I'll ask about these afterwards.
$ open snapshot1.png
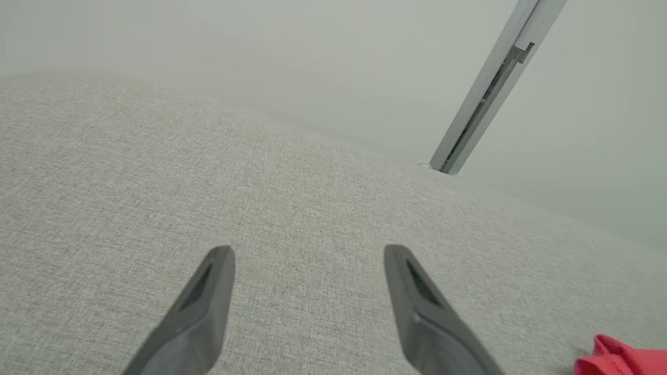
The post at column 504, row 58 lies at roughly 0.719 meters from the camera.
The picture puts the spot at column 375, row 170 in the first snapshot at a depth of 0.377 meters.
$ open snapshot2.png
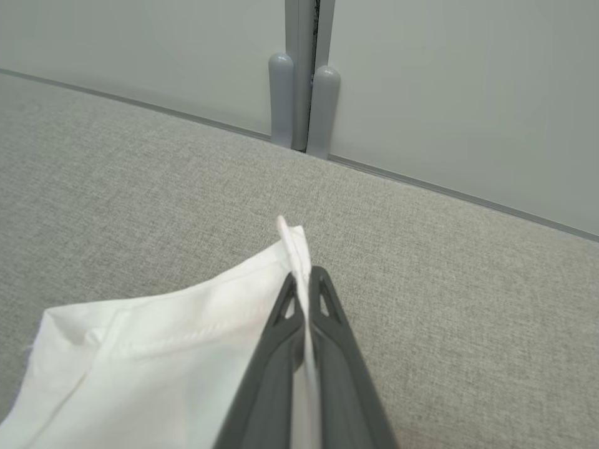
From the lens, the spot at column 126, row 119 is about 0.230 meters away.
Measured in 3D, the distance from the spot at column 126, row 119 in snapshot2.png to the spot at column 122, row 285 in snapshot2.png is 0.146 meters.
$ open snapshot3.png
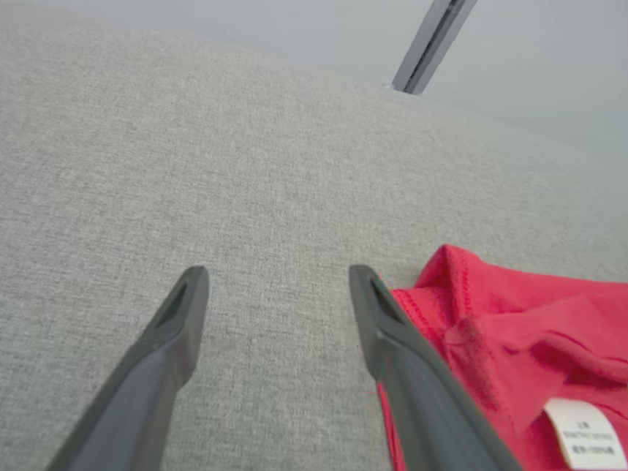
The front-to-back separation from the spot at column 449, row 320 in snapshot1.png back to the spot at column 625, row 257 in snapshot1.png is 0.322 meters.
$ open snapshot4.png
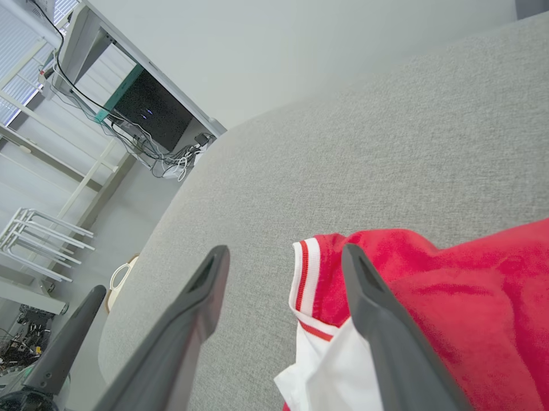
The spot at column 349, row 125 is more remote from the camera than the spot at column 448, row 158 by 0.122 meters.
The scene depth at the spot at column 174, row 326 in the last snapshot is 0.070 meters.
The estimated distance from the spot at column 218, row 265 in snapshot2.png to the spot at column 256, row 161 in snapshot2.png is 0.079 meters.
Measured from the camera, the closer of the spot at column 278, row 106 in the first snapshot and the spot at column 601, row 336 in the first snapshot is the spot at column 601, row 336 in the first snapshot.
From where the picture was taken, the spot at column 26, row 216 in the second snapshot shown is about 0.165 meters away.
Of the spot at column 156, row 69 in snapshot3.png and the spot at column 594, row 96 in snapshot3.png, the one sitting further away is the spot at column 594, row 96 in snapshot3.png.
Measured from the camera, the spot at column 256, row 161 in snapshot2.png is 0.199 meters away.
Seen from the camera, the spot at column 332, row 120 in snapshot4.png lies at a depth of 0.359 meters.
